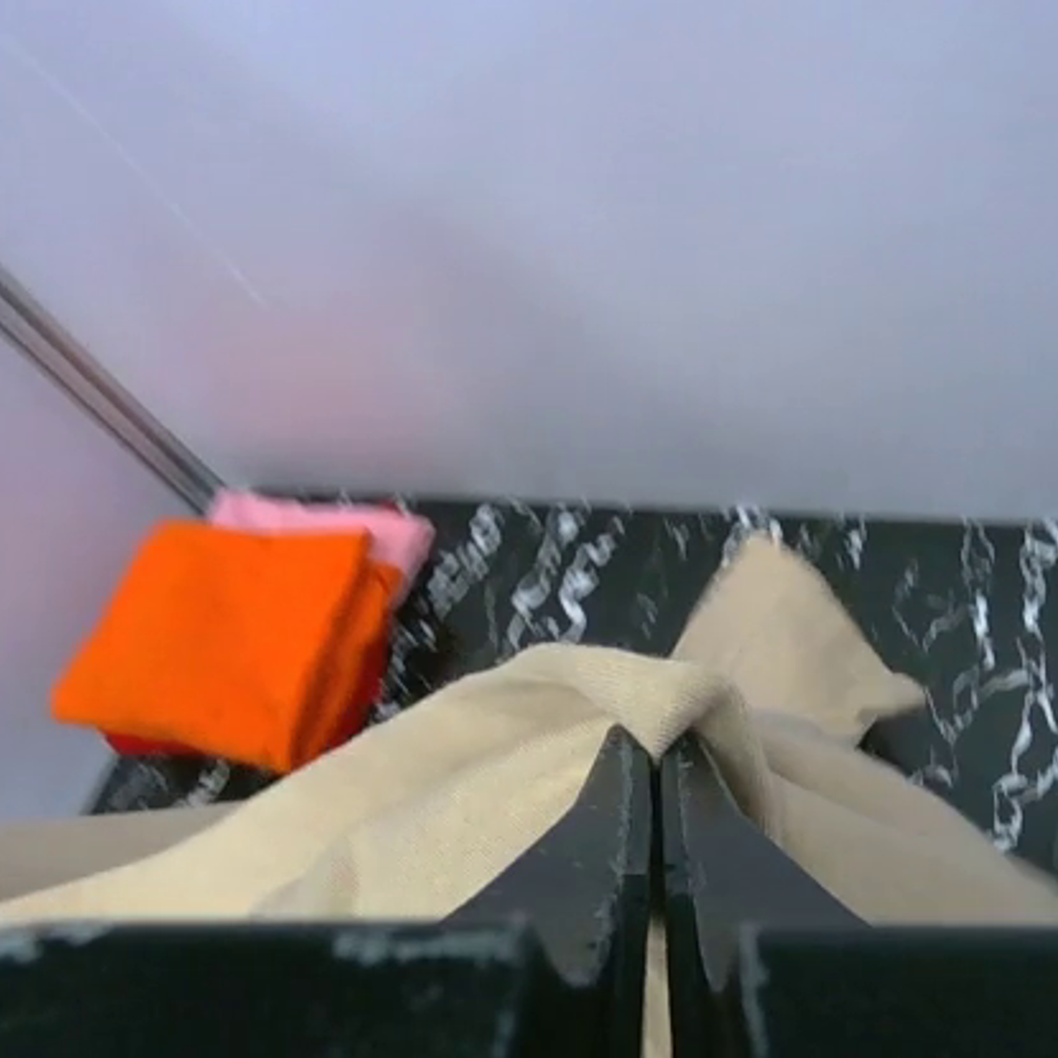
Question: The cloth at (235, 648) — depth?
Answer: Depth: 29.4 inches.

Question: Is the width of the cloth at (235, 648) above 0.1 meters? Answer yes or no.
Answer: yes

